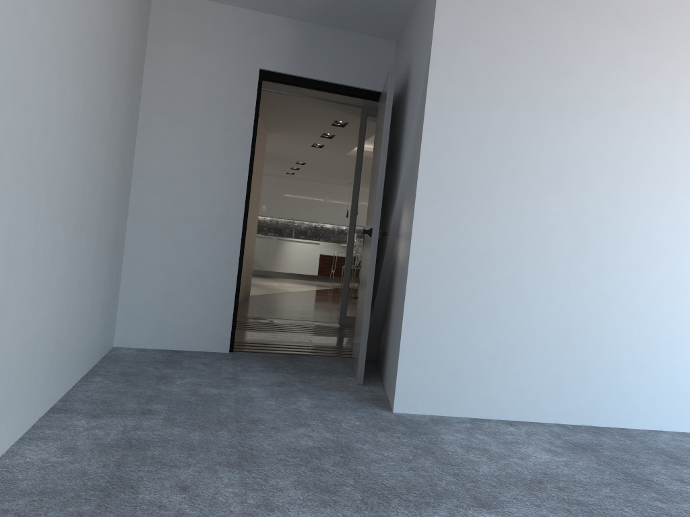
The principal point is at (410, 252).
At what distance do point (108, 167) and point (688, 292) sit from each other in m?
3.34

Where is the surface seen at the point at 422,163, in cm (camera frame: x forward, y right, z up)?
(316, 7, 47)

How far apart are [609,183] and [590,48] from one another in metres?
0.76

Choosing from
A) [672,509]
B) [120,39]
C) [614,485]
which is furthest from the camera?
[120,39]

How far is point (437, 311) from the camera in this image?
3.18m

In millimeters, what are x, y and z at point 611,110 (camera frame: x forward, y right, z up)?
(3315, 1127, 794)

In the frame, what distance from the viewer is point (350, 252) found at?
22.3 feet

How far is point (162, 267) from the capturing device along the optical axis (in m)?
4.17

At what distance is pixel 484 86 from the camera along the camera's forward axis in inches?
126

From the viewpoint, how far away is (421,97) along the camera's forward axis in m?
3.39

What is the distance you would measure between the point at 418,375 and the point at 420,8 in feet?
7.27

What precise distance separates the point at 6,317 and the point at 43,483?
545mm

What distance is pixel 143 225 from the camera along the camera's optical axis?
413 cm

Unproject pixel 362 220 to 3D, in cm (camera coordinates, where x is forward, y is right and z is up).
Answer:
(685, -55, 37)

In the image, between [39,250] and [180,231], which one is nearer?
[39,250]

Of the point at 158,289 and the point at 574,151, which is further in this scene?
the point at 158,289

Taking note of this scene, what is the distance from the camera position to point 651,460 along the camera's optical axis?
2775mm

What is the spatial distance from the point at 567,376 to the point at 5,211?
8.85 ft

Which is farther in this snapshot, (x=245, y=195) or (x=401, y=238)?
(x=245, y=195)

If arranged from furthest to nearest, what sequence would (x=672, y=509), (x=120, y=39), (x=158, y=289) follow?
1. (x=158, y=289)
2. (x=120, y=39)
3. (x=672, y=509)

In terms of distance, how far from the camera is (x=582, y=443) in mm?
2946

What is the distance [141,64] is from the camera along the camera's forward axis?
4.00 metres

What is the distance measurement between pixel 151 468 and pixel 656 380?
2.64 m
